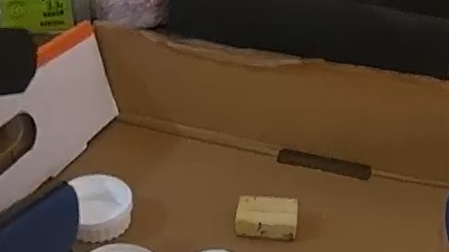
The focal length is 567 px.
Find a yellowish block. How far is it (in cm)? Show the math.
Position in the image: (268, 216)
Edges: (234, 216), (297, 220)
Apparent span = sqrt((297 - 234)^2 + (220 - 216)^2) = 63 px
Actual span ≈ 3.3 cm
Depth = focal length * actual span / apparent span = 567 * 3.3 / 63 = 29.7 cm
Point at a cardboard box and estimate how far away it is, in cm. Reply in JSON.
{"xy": [339, 105], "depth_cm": 33.2}
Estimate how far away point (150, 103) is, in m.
0.373
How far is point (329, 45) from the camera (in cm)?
47.6
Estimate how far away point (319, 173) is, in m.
0.342
